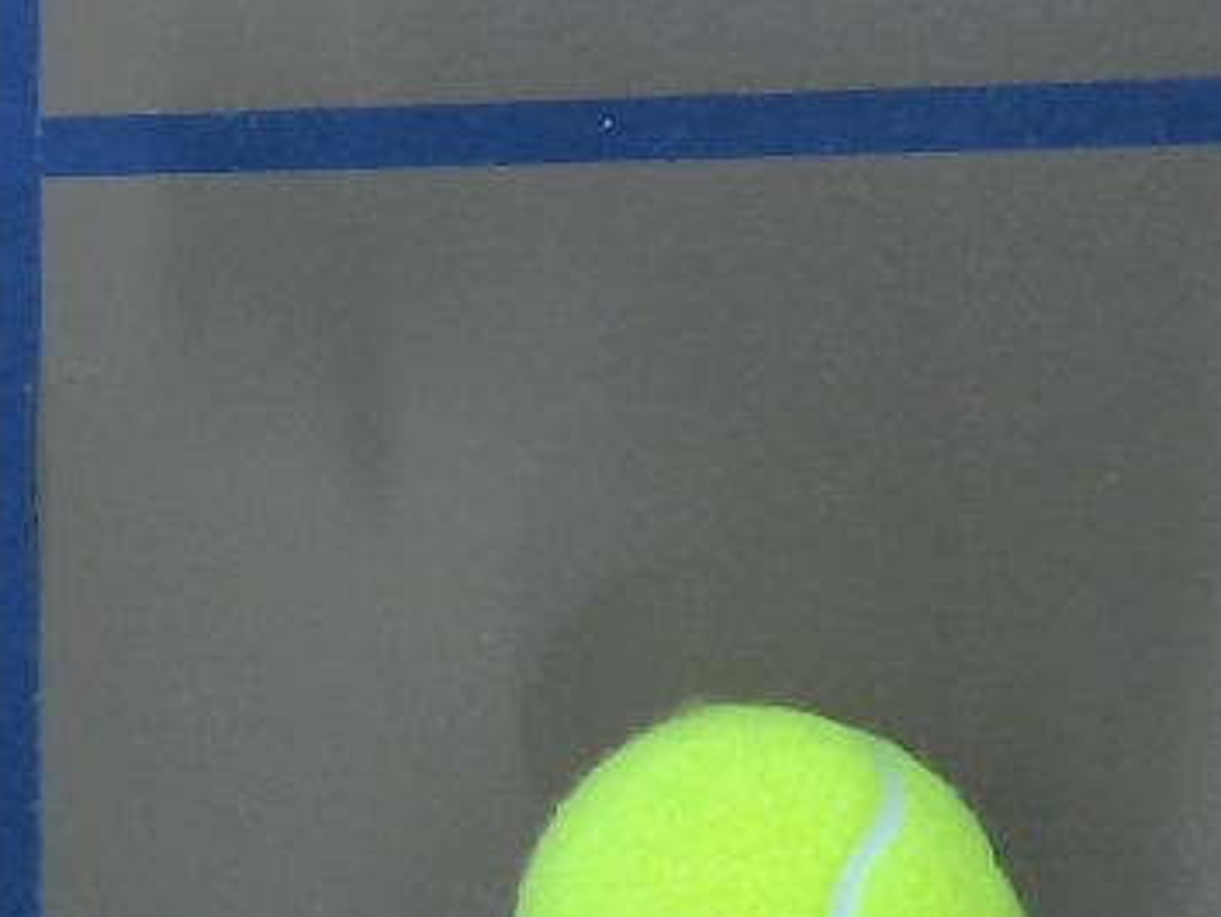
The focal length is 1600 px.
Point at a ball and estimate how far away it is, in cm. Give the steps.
Position in the image: (762, 894)
Edges: (520, 891), (1011, 891)
Apparent size = 1011 − 520 = 491 px
True size ≈ 5.9 cm
Depth = focal length × true size / apparent size = 1600 × 5.9 / 491 = 19.2 cm
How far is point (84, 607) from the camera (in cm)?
25.3
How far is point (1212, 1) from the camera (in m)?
0.233
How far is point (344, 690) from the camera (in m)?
0.248
